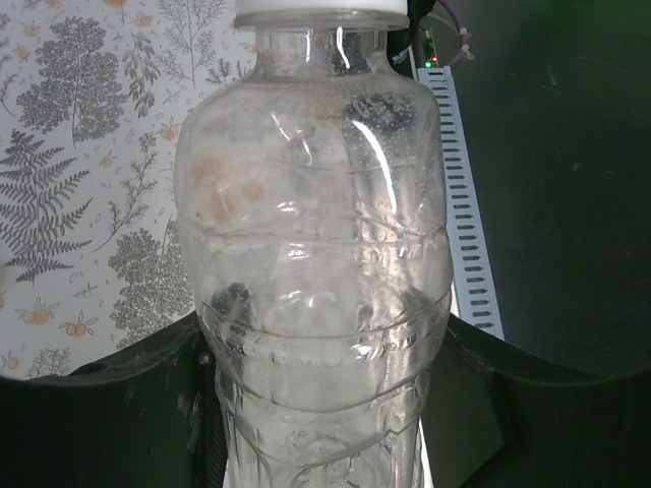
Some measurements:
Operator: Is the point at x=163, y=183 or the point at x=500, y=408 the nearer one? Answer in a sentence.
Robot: The point at x=500, y=408 sits closer.
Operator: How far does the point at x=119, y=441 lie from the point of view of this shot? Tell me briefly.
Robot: 63 mm or so.
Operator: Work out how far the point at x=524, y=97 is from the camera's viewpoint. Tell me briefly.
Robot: 460 mm.
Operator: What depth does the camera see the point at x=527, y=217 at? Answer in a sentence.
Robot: It's 418 mm away.
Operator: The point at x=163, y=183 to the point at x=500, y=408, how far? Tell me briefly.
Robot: Close to 387 mm.
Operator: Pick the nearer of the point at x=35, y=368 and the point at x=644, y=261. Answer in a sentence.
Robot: The point at x=35, y=368 is closest.
